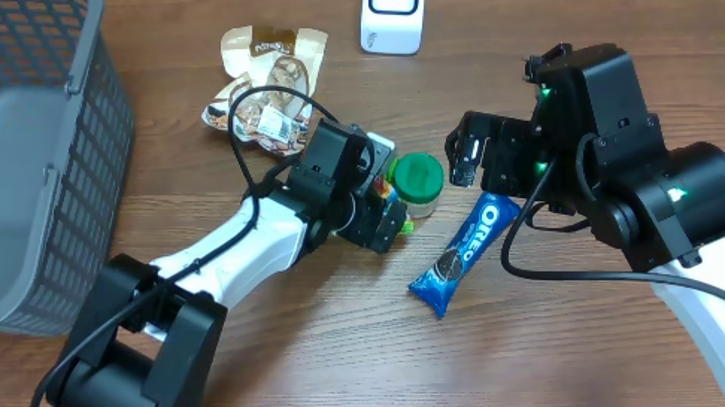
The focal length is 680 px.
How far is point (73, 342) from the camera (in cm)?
47.2
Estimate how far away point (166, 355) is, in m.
0.458
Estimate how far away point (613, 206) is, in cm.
43.5
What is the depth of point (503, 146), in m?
0.584
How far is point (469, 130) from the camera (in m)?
0.596
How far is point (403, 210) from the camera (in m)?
0.822
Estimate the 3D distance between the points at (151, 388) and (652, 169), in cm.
35.8
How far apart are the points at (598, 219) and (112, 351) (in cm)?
34.8
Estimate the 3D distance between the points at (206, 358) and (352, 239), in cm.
37.0
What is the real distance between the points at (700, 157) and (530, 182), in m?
0.157
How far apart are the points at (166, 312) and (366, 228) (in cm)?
36.1
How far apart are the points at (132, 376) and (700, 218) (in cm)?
38.5
